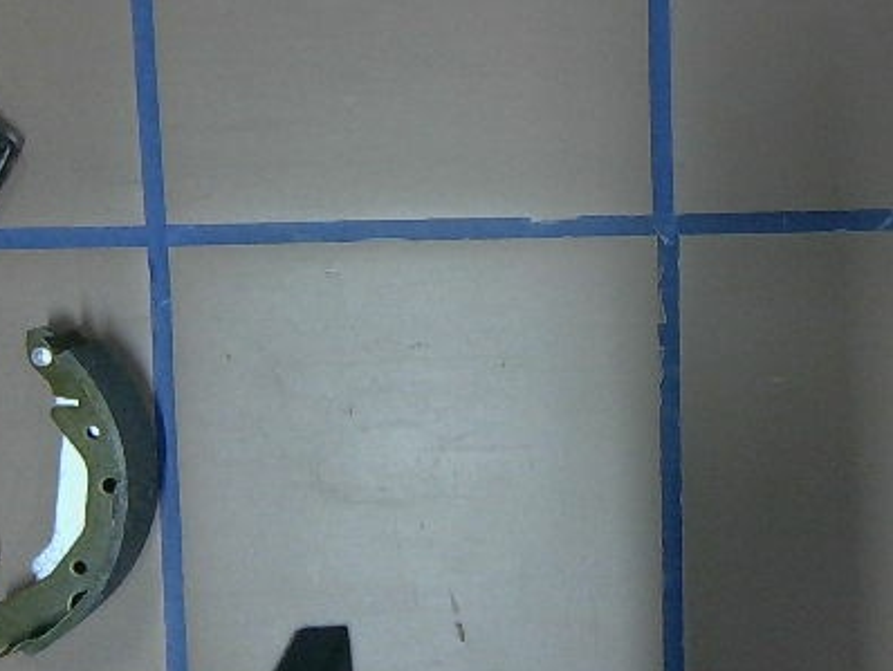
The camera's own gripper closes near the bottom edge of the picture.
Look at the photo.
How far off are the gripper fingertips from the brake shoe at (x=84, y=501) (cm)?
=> Roughly 40.9 centimeters
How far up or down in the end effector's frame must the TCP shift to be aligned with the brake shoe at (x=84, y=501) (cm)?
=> 8.7 centimeters down
